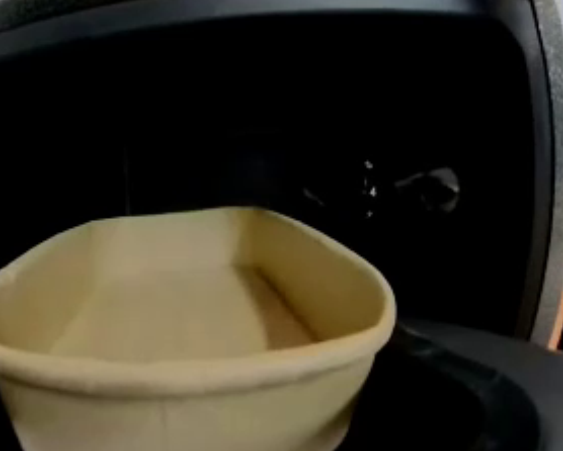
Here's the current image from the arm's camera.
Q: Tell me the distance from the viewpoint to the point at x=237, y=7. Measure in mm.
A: ~92 mm
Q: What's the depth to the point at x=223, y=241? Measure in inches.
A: ~7.9 in
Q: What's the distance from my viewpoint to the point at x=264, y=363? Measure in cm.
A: ~5.8 cm
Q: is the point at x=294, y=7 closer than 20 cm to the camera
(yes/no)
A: yes
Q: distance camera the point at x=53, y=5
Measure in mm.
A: ~81 mm
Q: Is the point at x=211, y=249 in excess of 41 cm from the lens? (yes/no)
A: no
